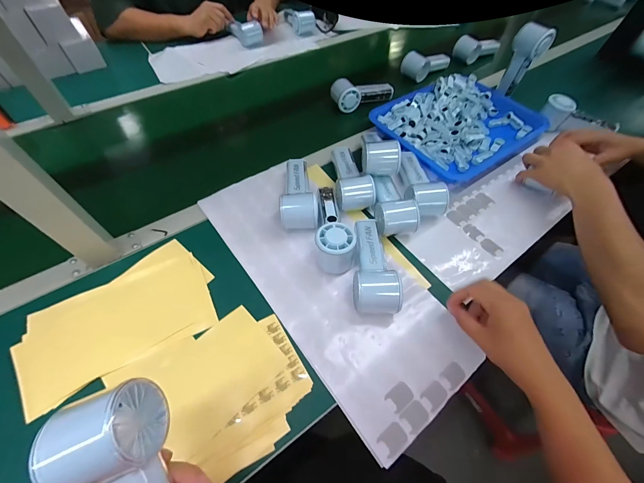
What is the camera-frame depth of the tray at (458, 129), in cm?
64.0
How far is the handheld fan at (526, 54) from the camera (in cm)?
65.4
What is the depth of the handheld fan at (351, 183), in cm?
51.5
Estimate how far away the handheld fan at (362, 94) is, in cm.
68.8
